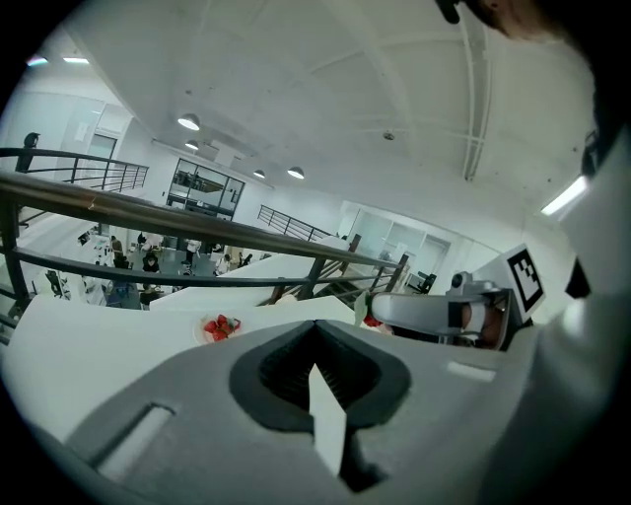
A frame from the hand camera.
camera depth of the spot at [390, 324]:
0.1m
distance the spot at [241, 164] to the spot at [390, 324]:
7.6m
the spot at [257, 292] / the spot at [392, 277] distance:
2.9m
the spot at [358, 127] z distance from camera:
2.9m
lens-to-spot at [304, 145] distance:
4.4m
